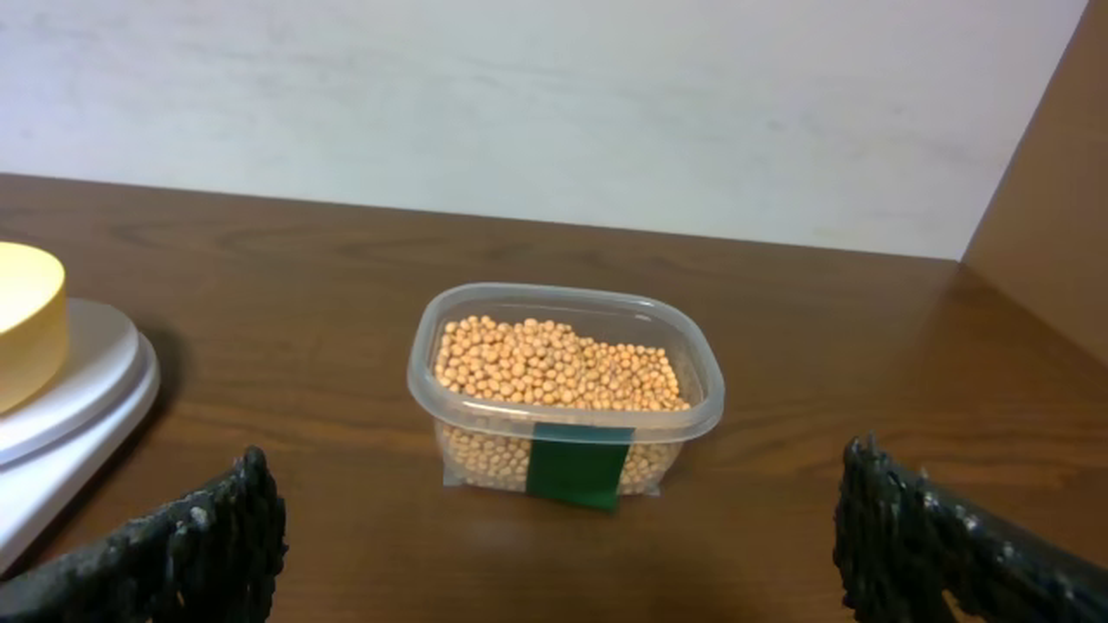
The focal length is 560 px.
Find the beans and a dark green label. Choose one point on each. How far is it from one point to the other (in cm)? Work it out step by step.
Beans: at (554, 367), depth: about 30.0 cm
Dark green label: at (575, 468), depth: about 27.4 cm
Gap across the image: about 4.7 cm
Depth gap = 30.0 - 27.4 = 2.6 cm
Straight-line distance = sqrt(gap across the image^2 + depth gap^2) = sqrt(4.7^2 + 2.6^2) = 5.4 cm
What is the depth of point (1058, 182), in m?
0.557
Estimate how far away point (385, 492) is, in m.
0.291
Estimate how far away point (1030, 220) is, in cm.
58.5
